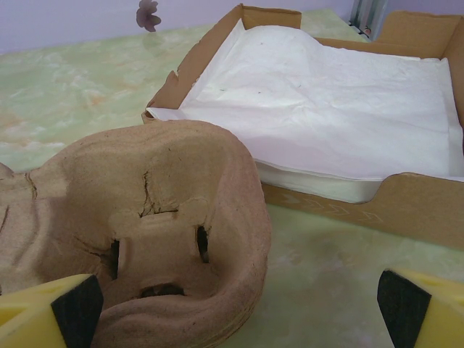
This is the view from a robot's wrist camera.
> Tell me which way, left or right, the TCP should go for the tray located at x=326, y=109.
Right.
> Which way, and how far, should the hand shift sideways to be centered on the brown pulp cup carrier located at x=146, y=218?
Left: 0.051 m.
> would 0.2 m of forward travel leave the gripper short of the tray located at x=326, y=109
No.
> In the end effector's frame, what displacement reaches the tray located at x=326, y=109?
Right: 0.071 m, then up: 0.026 m, then forward: 0.153 m.
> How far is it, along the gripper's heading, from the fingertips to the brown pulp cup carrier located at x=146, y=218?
0.063 m.
